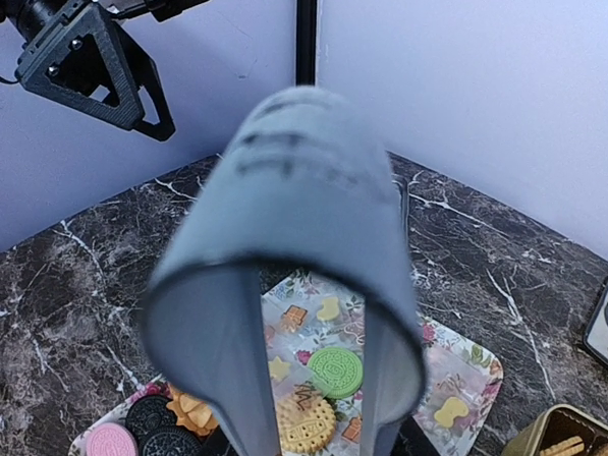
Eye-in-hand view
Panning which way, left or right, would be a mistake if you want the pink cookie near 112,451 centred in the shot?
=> right
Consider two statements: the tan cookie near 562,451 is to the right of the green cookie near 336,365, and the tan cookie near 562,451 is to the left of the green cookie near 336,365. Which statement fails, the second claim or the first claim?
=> the second claim
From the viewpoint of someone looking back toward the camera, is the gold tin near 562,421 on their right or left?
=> left
